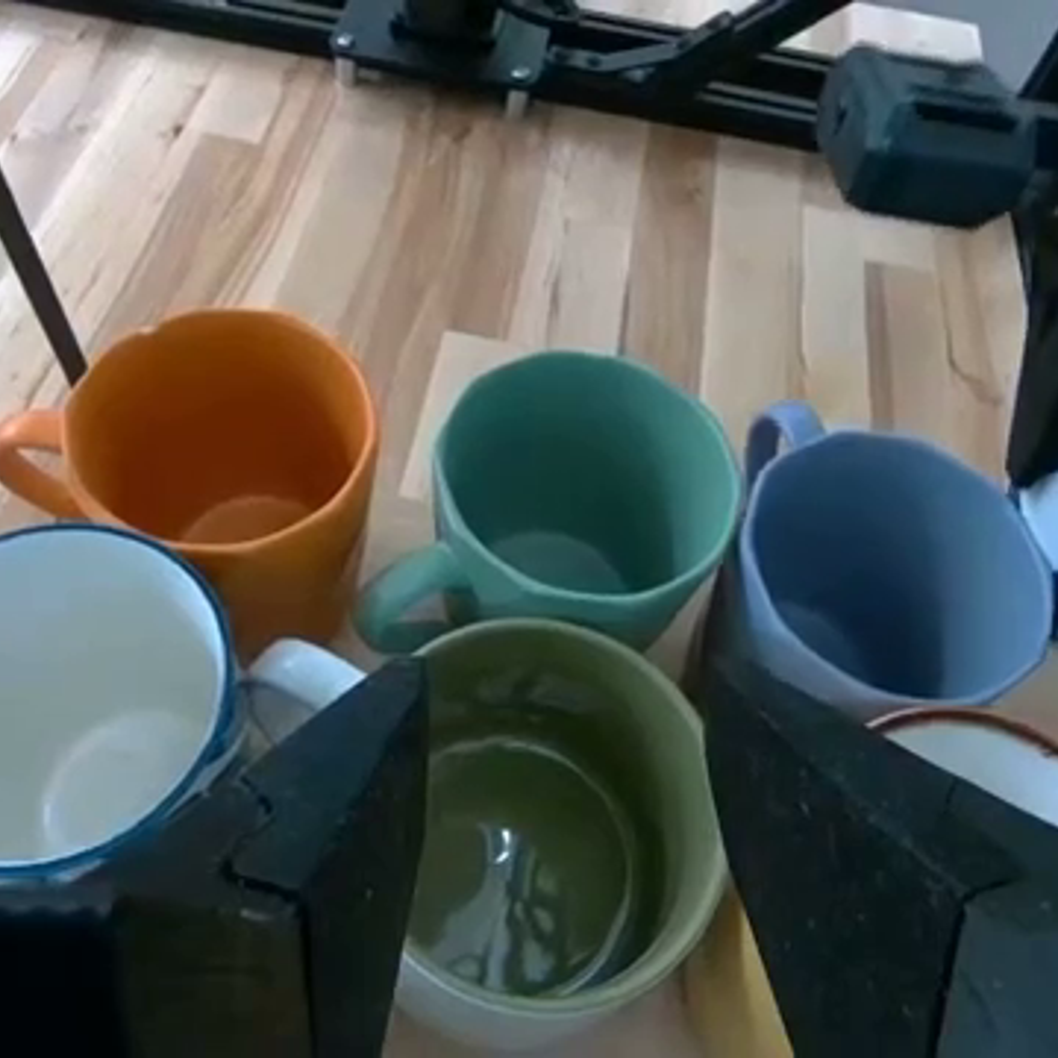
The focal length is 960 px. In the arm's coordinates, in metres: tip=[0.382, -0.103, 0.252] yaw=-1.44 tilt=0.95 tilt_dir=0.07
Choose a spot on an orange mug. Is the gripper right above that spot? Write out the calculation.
Orange mug: pixel (210, 430)
Where the gripper would land: (457, 1019)
Gap right in the picture ≈ -0.091 m
Gap up in the picture ≈ 0.157 m
Picture right, in the arm's axes = (cos(yaw), sin(yaw)) = (cos(-1.44), sin(-1.44)) = (0.130, -0.991)
Picture up, in the arm's axes = (-sin(yaw), cos(yaw)) = (0.991, 0.130)
Move = gap right × picture right + gap up × picture up = -0.091 × (0.130, -0.991) + 0.157 × (0.991, 0.130) = (0.144, 0.111) m
New position = tip + move = (0.382, -0.103) + (0.144, 0.111) = (0.526, 0.008) m
Distance to move = √(0.144² + 0.111²) = 0.182 m
Lined up (within 0.02 m)? 0.182 ≥ 0.02, so no
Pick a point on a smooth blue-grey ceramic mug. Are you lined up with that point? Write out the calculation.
Smooth blue-grey ceramic mug: pixel (889, 577)
Where the gripper would land: (457, 1019)
Gap right in the picture ≈ 0.134 m
Gap up in the picture ≈ 0.121 m
Picture right, in the arm's axes = (cos(yaw), sin(yaw)) = (cos(-1.44), sin(-1.44)) = (0.130, -0.991)
Picture up, in the arm's axes = (-sin(yaw), cos(yaw)) = (0.991, 0.130)
Move = gap right × picture right + gap up × picture up = 0.134 × (0.130, -0.991) + 0.121 × (0.991, 0.130) = (0.137, -0.117) m
New position = tip + move = (0.382, -0.103) + (0.137, -0.117) = (0.519, -0.220) m
Distance to move = √(0.137² + (-0.117)²) = 0.180 m
Lined up (within 0.02 m)? 0.180 ≥ 0.02, so no
